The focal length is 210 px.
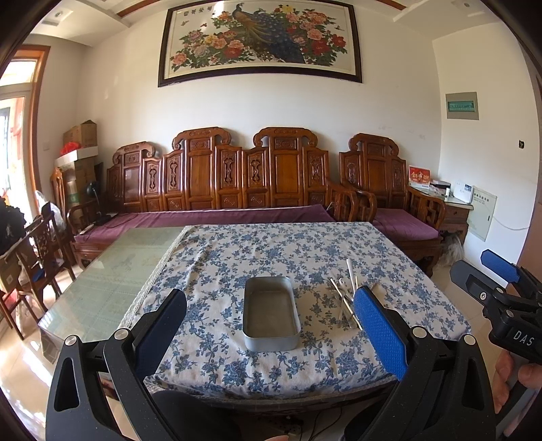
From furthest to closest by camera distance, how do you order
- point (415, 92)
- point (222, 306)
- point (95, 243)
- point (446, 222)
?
point (415, 92) → point (446, 222) → point (95, 243) → point (222, 306)

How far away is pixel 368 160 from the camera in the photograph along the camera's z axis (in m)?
1.60

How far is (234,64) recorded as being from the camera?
1.31 m

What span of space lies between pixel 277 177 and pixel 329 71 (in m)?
1.08

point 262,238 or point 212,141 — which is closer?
point 262,238

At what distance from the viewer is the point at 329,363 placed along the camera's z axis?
1.172ft

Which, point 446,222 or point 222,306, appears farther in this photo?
point 446,222

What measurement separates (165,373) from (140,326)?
38.3cm

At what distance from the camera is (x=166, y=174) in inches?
62.76

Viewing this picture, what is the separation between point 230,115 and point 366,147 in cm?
119.2

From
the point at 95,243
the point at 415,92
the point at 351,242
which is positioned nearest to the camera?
the point at 351,242

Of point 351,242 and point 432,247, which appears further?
point 432,247

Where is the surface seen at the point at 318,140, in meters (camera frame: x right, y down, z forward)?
(0.406, -0.758, 1.608)

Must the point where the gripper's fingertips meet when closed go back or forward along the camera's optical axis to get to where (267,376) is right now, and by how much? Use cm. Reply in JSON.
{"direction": "forward", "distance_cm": 20.7}

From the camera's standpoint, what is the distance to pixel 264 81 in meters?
1.40

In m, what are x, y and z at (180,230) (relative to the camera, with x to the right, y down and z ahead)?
(-0.447, 0.000, 0.970)

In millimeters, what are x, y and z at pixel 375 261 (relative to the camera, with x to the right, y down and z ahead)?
(396, 116, 710)

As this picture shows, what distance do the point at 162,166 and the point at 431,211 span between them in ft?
7.49

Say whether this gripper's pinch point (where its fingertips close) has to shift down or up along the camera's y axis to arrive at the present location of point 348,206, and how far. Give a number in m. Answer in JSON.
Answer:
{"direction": "up", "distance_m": 0.186}

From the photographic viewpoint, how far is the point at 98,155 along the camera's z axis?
152.3 centimetres

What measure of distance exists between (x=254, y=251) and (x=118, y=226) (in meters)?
1.25

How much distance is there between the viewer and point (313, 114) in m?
1.52

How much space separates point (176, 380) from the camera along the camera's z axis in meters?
0.31

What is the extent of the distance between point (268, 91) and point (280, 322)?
5.492 feet

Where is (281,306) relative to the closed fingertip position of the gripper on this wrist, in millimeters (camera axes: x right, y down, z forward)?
(29, 164, 397)

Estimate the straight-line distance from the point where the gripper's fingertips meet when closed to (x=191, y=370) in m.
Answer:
0.36

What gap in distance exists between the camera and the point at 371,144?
1567 mm
